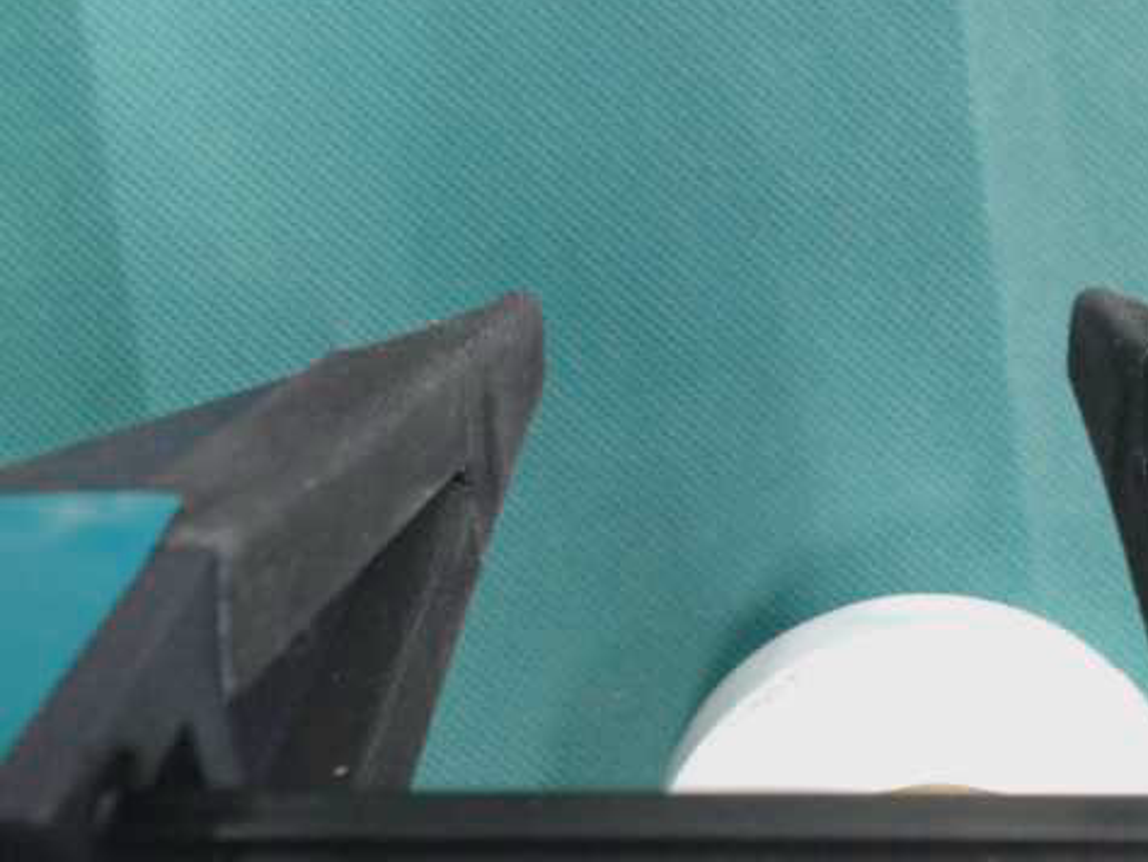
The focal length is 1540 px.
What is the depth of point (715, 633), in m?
0.208
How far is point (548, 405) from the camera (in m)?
0.207
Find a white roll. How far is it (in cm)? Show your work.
Pixel: (897, 691)
Opposite edges: (713, 692), (1142, 696)
Size in pixels = sqrt((1142 - 713)**2 + (696 - 692)**2) = 429 px
Real size ~ 5.4 cm
Depth = focal length * real size / size in pixels = 1540 * 5.4 / 429 = 19.4 cm
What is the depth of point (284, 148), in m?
0.207
